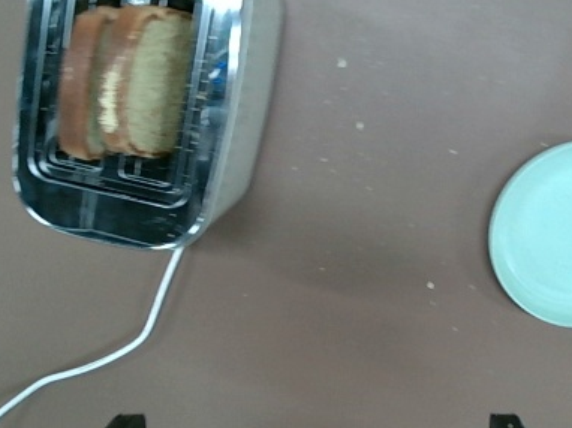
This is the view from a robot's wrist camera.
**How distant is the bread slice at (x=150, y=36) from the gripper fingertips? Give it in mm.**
313 mm away.

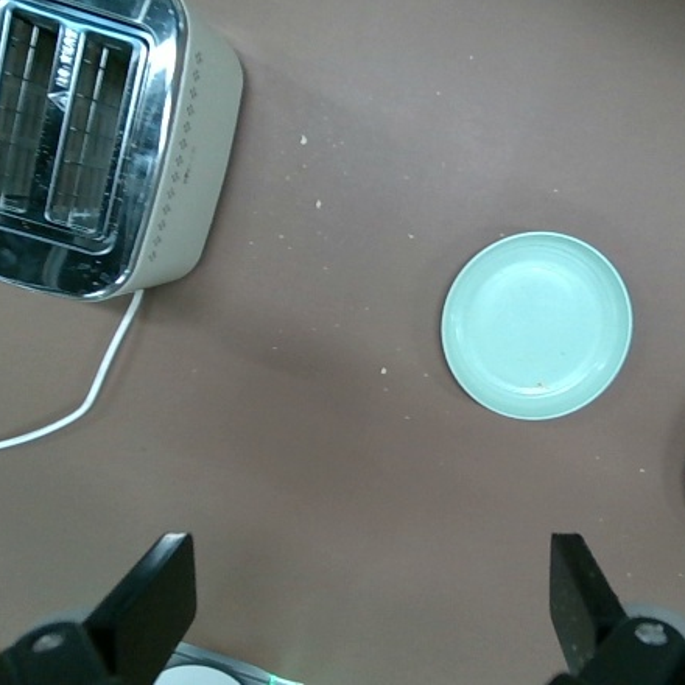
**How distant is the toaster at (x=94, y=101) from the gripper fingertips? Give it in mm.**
415 mm away.

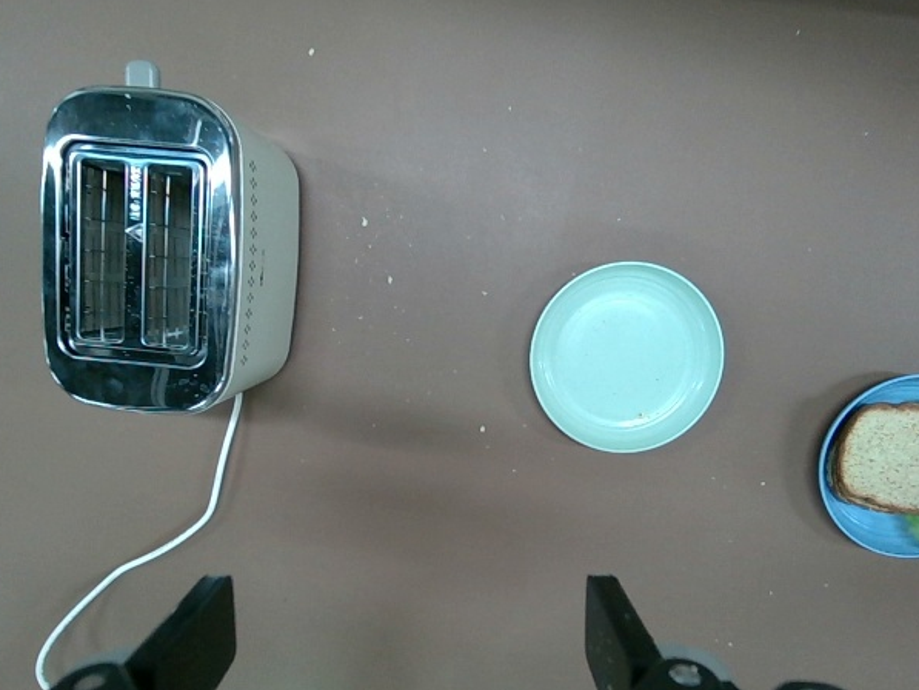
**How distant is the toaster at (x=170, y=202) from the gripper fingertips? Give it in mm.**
407 mm away.

